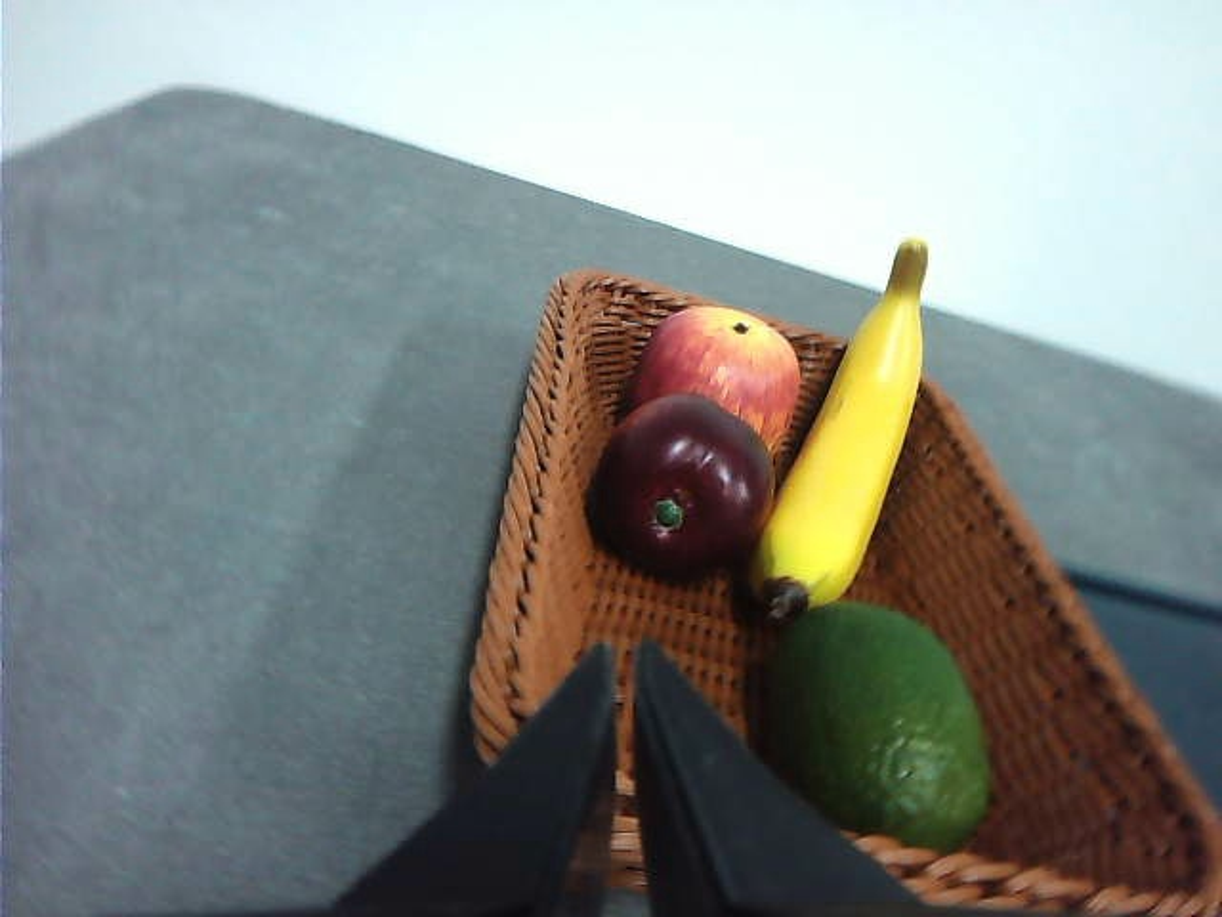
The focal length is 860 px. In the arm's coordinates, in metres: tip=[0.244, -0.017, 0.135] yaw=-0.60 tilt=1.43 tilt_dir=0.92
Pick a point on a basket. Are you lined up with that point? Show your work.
Basket: at (554, 478)
Going straight down, the gripper lands: below the picture
Gap right in the picture ≈ -0.007 m
Gap up in the picture ≈ 0.129 m
Picture right, in the arm's axes = (cos(yaw), sin(yaw)) = (cos(-0.60), sin(-0.60)) = (0.825, -0.565)
Picture up, in the arm's axes = (-sin(yaw), cos(yaw)) = (0.565, 0.825)
Move = gap right × picture right + gap up × picture up = -0.007 × (0.825, -0.565) + 0.129 × (0.565, 0.825) = (0.067, 0.110) m
Goal = tip + move = (0.244, -0.017) + (0.067, 0.110) = (0.311, 0.093) m
Distance to move = √(0.067² + 0.110²) = 0.129 m
Lined up (within 0.02 m)? 0.129 ≥ 0.02, so no
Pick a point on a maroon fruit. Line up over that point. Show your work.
Maroon fruit: at (682, 486)
Going straight down, the gripper lands: below the picture
Gap right in the picture ≈ 0.038 m
Gap up in the picture ≈ 0.159 m
Picture right, in the arm's axes = (cos(yaw), sin(yaw)) = (cos(-0.60), sin(-0.60)) = (0.825, -0.565)
Picture up, in the arm's axes = (-sin(yaw), cos(yaw)) = (0.565, 0.825)
Move = gap right × picture right + gap up × picture up = 0.038 × (0.825, -0.565) + 0.159 × (0.565, 0.825) = (0.121, 0.110) m
Goal = tip + move = (0.244, -0.017) + (0.121, 0.110) = (0.365, 0.093) m
Distance to move = √(0.121² + 0.110²) = 0.164 m
Already lined up (within 0.02 m)? 0.164 ≥ 0.02, so no
